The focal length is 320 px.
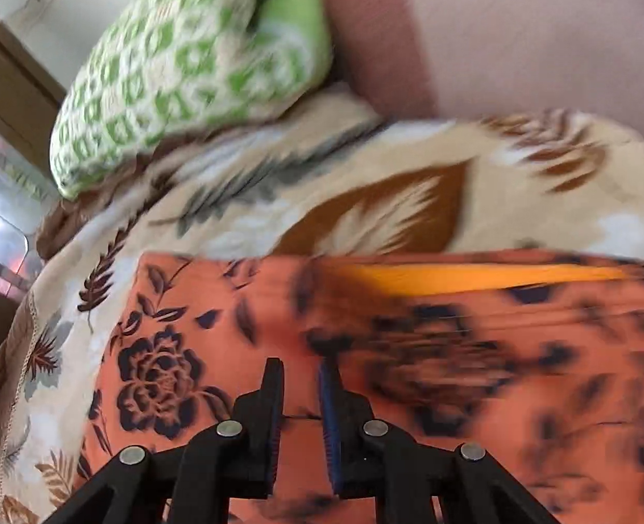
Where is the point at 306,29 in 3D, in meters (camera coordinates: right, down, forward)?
(-0.009, -0.226, 0.250)

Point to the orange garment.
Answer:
(446, 342)

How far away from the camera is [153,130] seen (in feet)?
0.838

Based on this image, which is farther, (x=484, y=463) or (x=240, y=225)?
(x=240, y=225)

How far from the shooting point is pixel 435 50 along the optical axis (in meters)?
0.220

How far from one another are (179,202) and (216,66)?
137 mm

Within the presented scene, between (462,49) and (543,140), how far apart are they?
111mm

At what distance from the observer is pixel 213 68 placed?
211mm

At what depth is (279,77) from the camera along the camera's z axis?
8.86 inches

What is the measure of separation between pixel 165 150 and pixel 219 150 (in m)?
0.067

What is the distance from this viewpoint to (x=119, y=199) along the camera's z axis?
1.009 ft

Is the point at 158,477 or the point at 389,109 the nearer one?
the point at 158,477

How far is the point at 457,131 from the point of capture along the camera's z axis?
0.265 m

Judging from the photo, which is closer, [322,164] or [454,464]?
[454,464]

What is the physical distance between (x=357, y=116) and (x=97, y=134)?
29.5cm

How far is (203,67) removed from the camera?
213 mm

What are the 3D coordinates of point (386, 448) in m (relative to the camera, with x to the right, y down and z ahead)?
(0.017, 0.045, 0.067)

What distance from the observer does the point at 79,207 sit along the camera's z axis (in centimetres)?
33.9
